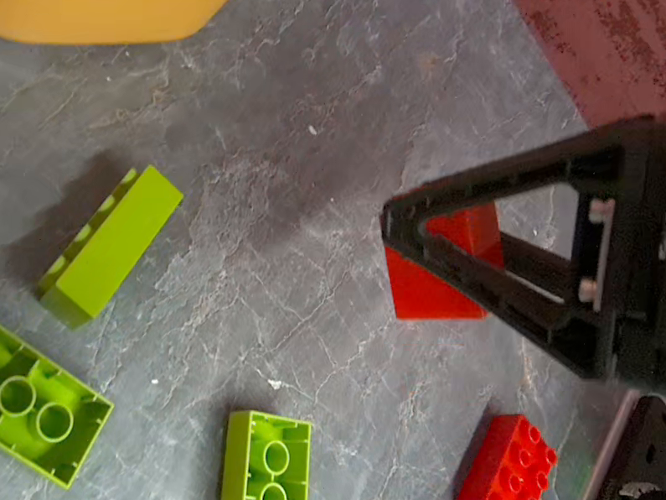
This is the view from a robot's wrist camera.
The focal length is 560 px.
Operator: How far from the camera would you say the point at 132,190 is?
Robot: 21.9cm.
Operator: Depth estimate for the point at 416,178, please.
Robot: 38.0cm.
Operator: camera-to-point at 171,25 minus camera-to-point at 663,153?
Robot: 9.9cm.
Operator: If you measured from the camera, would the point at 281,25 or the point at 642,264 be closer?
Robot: The point at 642,264.
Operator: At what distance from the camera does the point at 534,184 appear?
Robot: 17.7cm.
